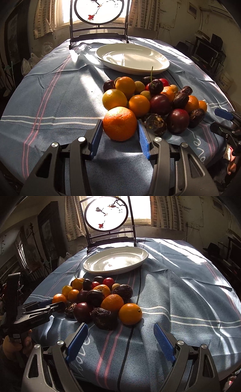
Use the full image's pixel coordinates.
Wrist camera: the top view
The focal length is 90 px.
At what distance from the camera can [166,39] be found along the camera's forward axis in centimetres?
110.5

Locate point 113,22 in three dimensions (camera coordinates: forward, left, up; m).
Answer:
(0.907, 0.081, 1.008)

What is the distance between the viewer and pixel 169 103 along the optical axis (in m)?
0.144

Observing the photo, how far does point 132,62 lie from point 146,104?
0.196m

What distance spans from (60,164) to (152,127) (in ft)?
0.398

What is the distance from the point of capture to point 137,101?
143mm

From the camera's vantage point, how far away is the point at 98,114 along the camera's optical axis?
154mm

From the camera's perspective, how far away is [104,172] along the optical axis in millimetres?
81

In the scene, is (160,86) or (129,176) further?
(160,86)

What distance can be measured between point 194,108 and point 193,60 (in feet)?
3.834

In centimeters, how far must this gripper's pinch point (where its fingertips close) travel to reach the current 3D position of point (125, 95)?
5.5

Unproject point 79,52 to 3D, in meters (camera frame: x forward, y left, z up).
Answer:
(0.305, 0.158, 0.180)

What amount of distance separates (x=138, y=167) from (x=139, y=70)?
19.0 cm

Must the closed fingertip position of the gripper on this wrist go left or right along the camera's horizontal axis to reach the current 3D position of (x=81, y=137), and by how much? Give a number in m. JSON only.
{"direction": "left", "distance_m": 0.038}

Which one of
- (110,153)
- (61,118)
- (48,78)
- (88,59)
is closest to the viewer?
(110,153)

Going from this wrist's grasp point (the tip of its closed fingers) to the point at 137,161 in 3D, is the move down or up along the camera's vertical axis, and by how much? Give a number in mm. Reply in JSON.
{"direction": "down", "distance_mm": 38}

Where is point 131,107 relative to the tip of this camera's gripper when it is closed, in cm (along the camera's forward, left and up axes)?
(1.3, -1.9, 2.1)

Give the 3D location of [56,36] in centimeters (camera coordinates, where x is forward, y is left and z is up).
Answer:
(84.3, 88.4, 87.3)

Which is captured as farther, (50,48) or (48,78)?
(50,48)

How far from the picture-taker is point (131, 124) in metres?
0.108

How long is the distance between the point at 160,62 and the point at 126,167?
1.129ft

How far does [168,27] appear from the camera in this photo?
971 mm

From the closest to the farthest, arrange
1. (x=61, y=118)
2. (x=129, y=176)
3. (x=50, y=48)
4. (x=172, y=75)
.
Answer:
(x=129, y=176) → (x=61, y=118) → (x=172, y=75) → (x=50, y=48)

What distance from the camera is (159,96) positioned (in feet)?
0.487

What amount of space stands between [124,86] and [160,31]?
1.443m

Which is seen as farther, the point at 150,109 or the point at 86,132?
the point at 150,109

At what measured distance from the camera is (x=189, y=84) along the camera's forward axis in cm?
22.6
